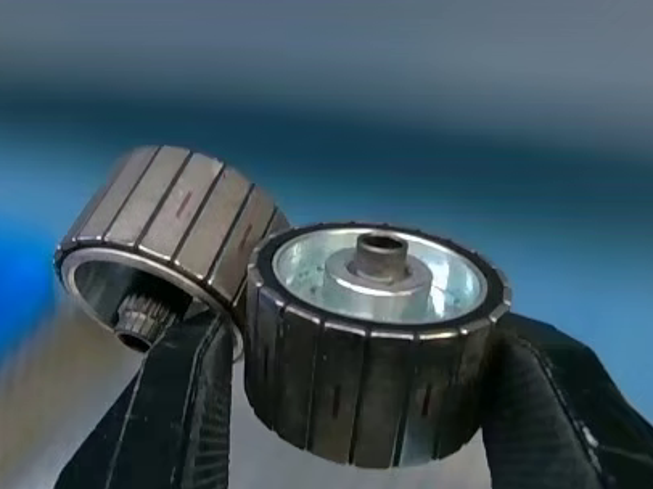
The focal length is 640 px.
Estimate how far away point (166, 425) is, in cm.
6.7
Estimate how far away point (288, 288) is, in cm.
8.6
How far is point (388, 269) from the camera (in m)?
0.09
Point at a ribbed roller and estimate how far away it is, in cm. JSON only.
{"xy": [369, 340], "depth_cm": 7.7}
